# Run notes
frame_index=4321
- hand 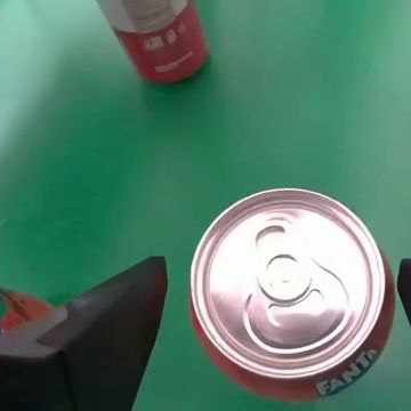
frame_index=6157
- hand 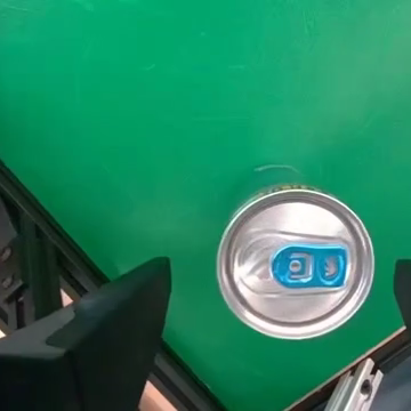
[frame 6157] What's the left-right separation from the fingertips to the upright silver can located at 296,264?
right 0.4 centimetres
